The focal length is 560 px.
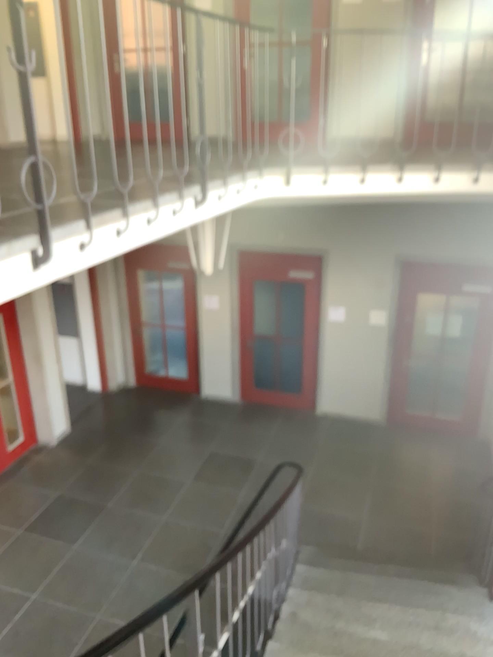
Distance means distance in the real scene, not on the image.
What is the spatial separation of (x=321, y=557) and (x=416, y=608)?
1.06 meters

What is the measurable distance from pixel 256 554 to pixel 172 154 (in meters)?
2.21

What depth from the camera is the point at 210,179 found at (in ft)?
12.1

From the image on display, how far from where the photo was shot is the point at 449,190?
4359 millimetres

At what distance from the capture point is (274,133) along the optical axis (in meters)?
3.99

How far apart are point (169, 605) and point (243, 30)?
3208mm

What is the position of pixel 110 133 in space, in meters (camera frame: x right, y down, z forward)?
(-0.58, -0.82, 2.38)

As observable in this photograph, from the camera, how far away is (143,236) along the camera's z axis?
2854 millimetres

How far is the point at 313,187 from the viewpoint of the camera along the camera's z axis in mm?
4227

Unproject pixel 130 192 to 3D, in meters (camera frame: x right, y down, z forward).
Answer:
(-0.61, -0.70, 2.90)

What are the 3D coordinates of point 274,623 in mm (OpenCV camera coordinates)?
(175, 1914, 3596)

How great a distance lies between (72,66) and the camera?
208 centimetres

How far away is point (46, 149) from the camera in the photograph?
6.72 ft

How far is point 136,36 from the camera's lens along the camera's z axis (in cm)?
246

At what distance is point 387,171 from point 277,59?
1.18 metres

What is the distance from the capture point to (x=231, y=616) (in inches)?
96.4

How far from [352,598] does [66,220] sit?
341 centimetres
